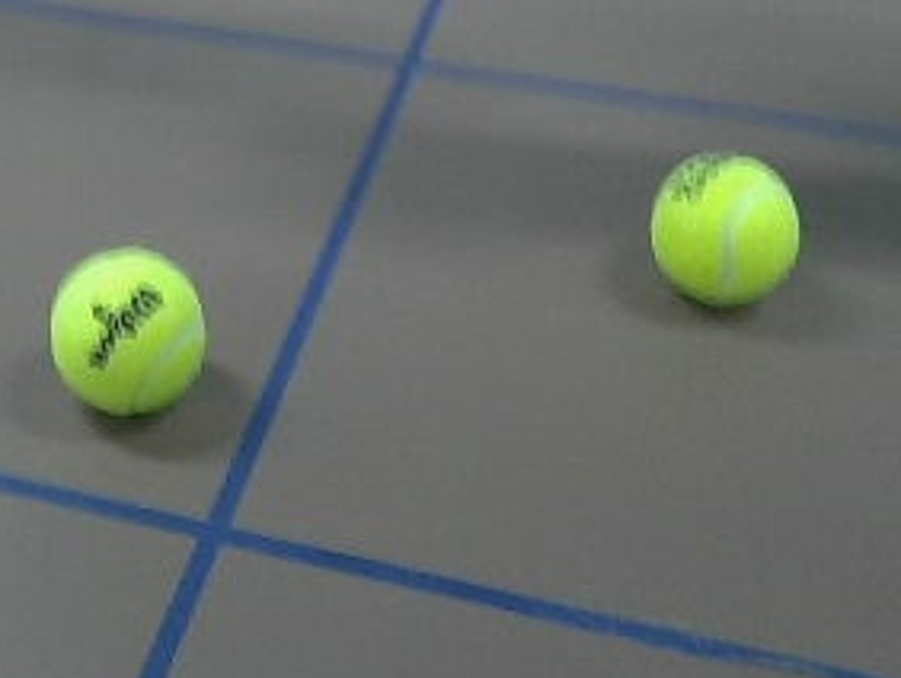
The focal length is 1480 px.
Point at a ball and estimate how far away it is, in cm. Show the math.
Location: (126, 308)
Endpoints: (129, 247), (129, 414)
Apparent span = 414 - 247 = 167 px
Real span ~ 7.2 cm
Distance from the camera = focal length * real span / apparent span = 1480 * 7.2 / 167 = 63.8 cm
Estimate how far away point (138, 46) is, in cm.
93.8
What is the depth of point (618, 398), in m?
0.675
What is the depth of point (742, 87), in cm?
89.7
